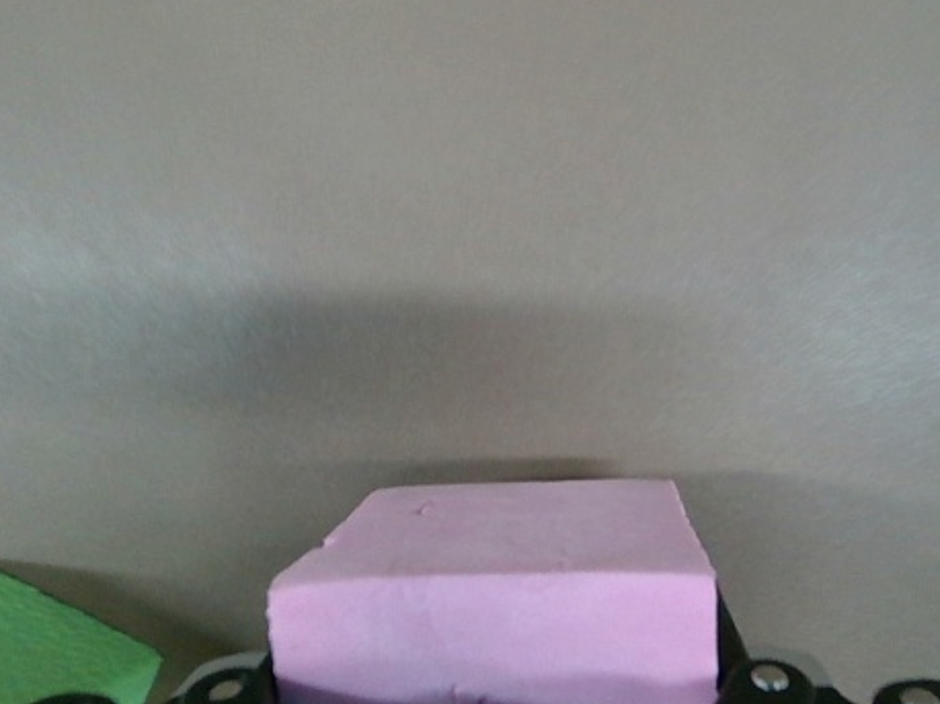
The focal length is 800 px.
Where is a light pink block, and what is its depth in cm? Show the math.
Pixel: (483, 641)
Endpoints: (269, 638), (715, 638)
Span in pixels = 715 - 269 = 446 px
True span ≈ 6.5 cm
Depth = focal length × true span / span in pixels = 800 × 6.5 / 446 = 11.7 cm
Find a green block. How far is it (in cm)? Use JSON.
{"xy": [1, 647], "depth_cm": 18.2}
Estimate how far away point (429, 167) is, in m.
0.21
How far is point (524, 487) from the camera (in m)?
0.18
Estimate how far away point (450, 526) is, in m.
0.14
